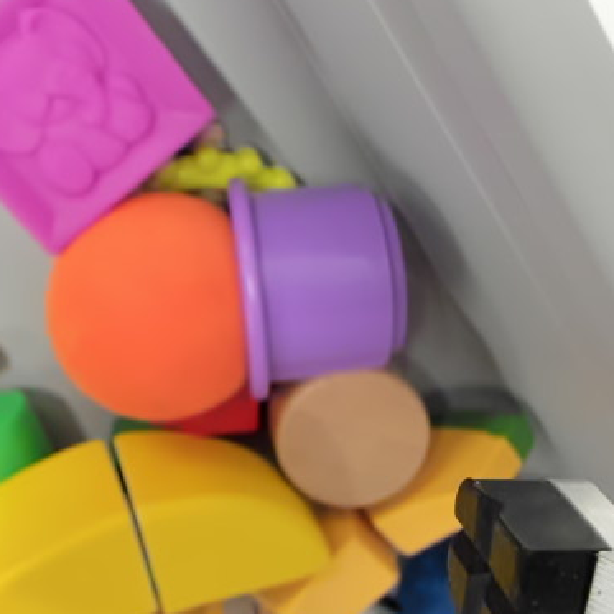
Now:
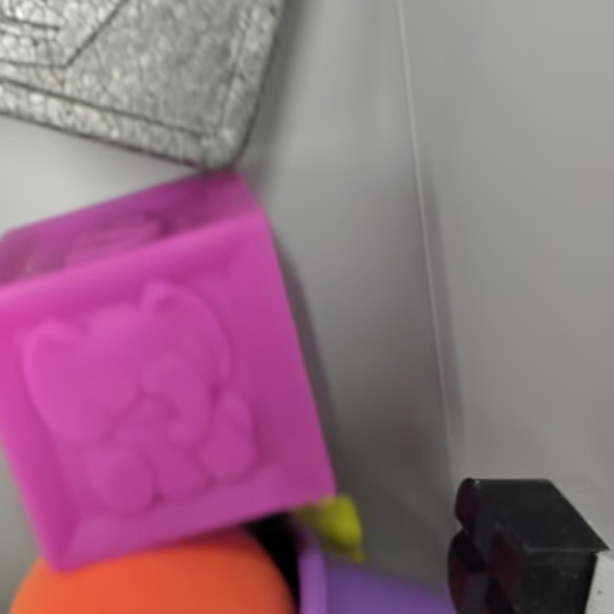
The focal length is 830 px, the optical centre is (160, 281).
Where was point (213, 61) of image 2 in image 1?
out of view
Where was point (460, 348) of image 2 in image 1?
out of view
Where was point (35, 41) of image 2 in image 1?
out of view
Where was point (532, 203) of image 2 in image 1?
out of view
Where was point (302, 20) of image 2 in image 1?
out of view
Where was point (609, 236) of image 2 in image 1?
out of view
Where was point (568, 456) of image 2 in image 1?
out of view
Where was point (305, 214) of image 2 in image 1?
out of view
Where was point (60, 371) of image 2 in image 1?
out of view
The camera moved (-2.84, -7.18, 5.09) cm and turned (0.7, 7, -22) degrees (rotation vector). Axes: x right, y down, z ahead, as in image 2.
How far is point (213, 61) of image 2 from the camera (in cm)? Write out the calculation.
Match in image 1: out of view, so can't triangulate
Depth by eye ≈ 15.1 cm
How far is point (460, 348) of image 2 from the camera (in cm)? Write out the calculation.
Match in image 1: out of view, so can't triangulate
Depth by eye ≈ 16.8 cm
